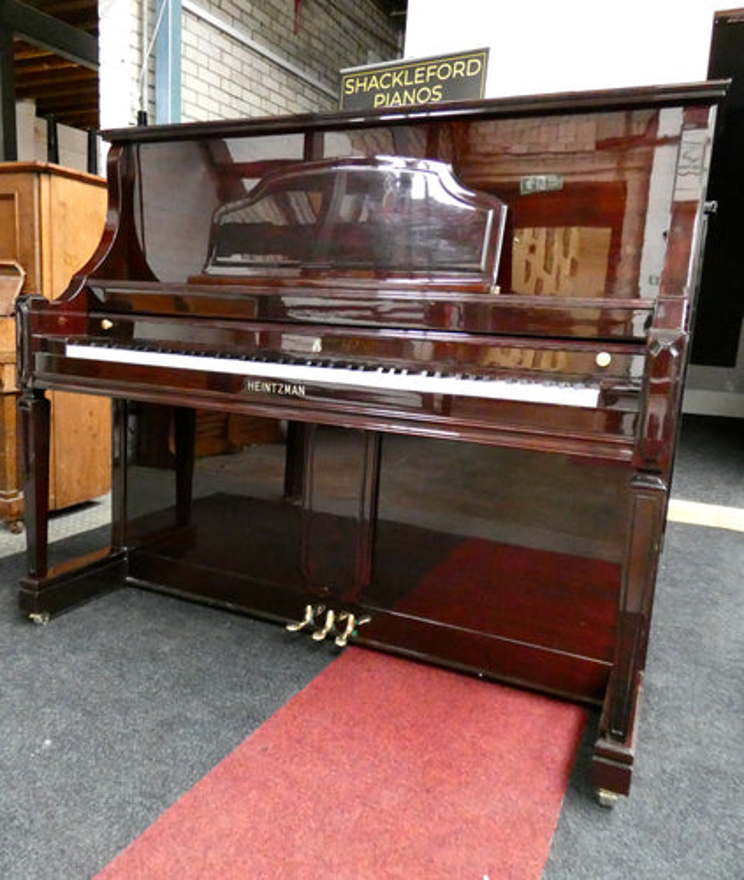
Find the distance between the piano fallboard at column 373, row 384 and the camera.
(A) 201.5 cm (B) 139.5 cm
A
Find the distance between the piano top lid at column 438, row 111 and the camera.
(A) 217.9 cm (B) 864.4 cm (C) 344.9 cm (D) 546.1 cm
A
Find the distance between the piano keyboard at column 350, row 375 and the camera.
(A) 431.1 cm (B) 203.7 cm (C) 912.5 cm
B
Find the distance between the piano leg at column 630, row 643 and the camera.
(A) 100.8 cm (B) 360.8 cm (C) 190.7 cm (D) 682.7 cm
C
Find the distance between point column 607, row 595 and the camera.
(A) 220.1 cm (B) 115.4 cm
A
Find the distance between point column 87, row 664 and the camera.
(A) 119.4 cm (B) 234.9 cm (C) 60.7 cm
B
